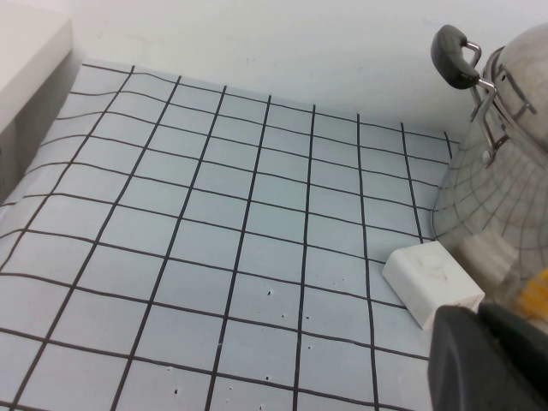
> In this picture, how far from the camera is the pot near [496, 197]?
Looks like 42.1 cm.
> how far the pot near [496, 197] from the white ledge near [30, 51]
Somewhere around 45.8 cm.
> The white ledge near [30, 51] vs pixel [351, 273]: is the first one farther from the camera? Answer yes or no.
yes
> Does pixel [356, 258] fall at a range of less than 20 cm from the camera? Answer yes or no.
no
